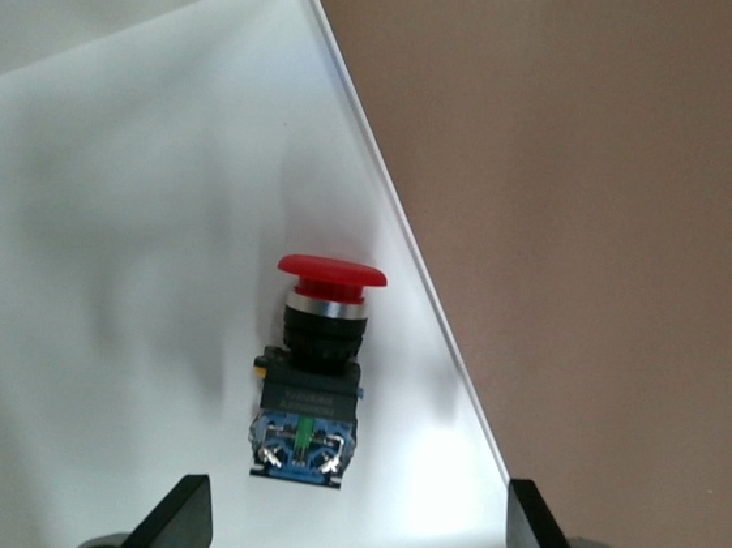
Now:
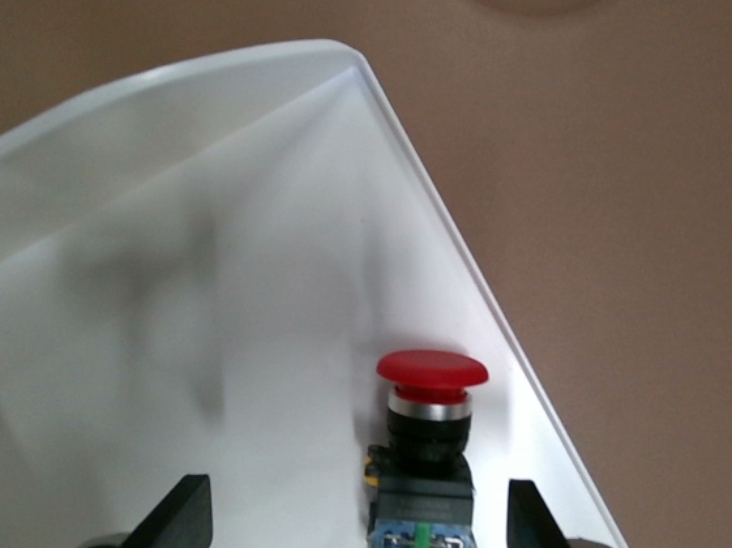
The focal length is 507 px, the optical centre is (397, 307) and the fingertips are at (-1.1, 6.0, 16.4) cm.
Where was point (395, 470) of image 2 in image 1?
[285, 364]
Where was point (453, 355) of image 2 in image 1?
[359, 264]
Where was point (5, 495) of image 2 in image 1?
out of view
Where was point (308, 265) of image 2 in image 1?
[223, 160]
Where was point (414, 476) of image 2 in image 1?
[302, 371]
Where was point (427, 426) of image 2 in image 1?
[321, 321]
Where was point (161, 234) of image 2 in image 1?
[78, 103]
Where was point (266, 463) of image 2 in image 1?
[164, 352]
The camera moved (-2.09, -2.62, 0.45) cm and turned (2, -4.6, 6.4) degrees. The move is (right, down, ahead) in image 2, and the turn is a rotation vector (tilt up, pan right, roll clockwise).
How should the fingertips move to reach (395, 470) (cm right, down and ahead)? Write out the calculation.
In image 1: (285, 364)
Lens distortion: small
Corrected for the turn = (285, 364) rotated by (-2, 4.6, -6.4) degrees = (334, 391)
Shift in y = 391 - 470 = -79 px
Pixels from centre = 391 - 307 = 84 px
Depth = (focal length × move down - pixels from centre × move ahead) / shift = (507 × (-2.62) - 84 × 0.45) / (-79) = (-1328.34 - 37.8) / (-79) = -1366.14 / (-79) = 17.3 cm
Right of the camera = (x - centre x) × depth / focal length = (395 - 397) × 17.3 / 507 = -0.1 cm
Down from the camera = (y - centre y) × depth / focal length = (470 - 307) × 17.3 / 507 = 5.6 cm
From the fingertips = (right, down, depth) - fingertips = (-0.1, 5.6, 17.3) - (-1.1, 6.0, 16.4) = (1.0, -0.4, 0.9) cm
Is that point where the fingertips would close? maybe
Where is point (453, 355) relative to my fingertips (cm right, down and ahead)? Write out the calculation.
In image 1: (359, 264)
Lens distortion: small
Corrected for the turn = (359, 264) rotated by (-2, 4.6, -6.4) degrees = (396, 284)
Shift in y = 284 - 355 = -71 px
Pixels from centre = 284 - 307 = -23 px
Depth = (focal length × move down - pixels from centre × move ahead) / shift = (507 × (-2.62) - (-23) × 0.45) / (-71) = (-1328.34 - (-10.35)) / (-71) = -1317.99 / (-71) = 18.6 cm
Right of the camera = (x - centre x) × depth / focal length = (453 - 397) × 18.6 / 507 = 2.1 cm
Down from the camera = (y - centre y) × depth / focal length = (355 - 307) × 18.6 / 507 = 1.8 cm
From the fingertips = (right, down, depth) - fingertips = (2.1, 1.8, 18.6) - (-1.1, 6.0, 16.4) = (3.2, -4.2, 2.2) cm
Is that point where the fingertips would close? no
